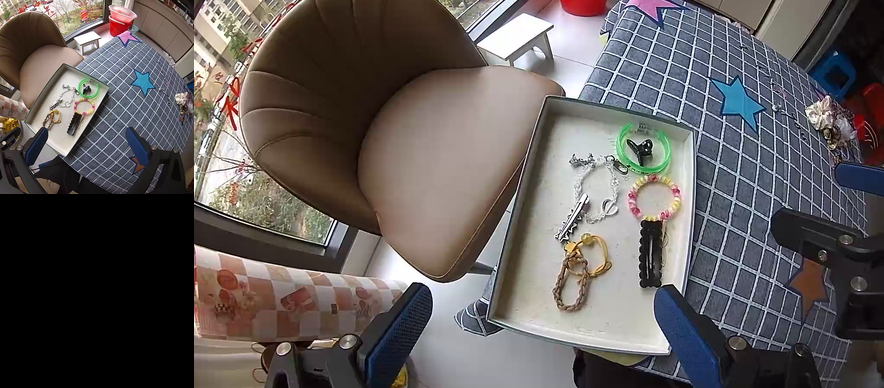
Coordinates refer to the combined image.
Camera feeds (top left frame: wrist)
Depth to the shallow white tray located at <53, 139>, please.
about 0.286 m
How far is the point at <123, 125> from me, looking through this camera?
about 0.317 m
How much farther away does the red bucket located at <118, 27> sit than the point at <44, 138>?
about 0.883 m
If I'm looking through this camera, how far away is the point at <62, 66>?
about 0.343 m
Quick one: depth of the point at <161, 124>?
about 0.326 m
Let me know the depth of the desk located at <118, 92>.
about 0.352 m
